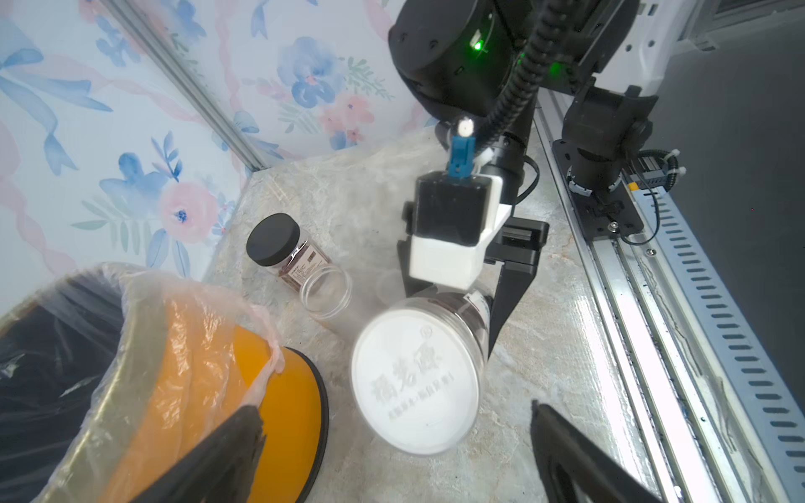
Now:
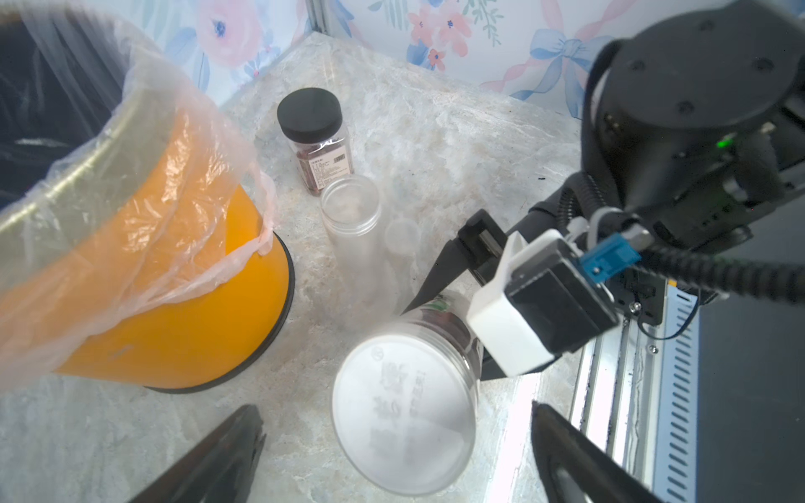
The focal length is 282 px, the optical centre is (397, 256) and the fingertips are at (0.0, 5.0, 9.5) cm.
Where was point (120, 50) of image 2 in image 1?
[112, 285]
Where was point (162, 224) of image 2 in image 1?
[186, 393]
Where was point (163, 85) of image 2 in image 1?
[148, 291]
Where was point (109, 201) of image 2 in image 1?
[140, 398]
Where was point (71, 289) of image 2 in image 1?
[135, 481]
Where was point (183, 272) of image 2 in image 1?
[218, 422]
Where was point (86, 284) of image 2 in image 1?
[145, 471]
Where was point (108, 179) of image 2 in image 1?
[133, 382]
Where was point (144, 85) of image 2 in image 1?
[135, 300]
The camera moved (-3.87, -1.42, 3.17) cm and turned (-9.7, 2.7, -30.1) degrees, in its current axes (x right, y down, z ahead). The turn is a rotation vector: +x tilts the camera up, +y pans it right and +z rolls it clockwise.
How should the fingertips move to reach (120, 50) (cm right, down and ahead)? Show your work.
Match in image 1: (112, 285)
Lens distortion: small, but non-square pixels can throw off triangulation
Depth by eye ≈ 18.2 cm
Right of the camera ≈ -17.9 cm
Down from the camera ≈ -12.5 cm
Offset = (right, down, depth) − fingertips = (-17.9, -12.5, 18.2) − (0.0, 5.0, 9.5) = (-17.9, -17.5, 8.7) cm
Between the fingers? no
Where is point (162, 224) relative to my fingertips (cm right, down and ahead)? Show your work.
Match in image 1: (186, 393)
Lens distortion: small, but non-square pixels can throw off triangulation
Depth by eye ≈ 17.4 cm
Right of the camera ≈ -14.5 cm
Down from the camera ≈ -1.8 cm
Offset = (right, down, depth) − fingertips = (-14.5, -1.8, 17.4) − (0.0, 5.0, 9.5) = (-14.5, -6.8, 7.9) cm
Between the fingers? no
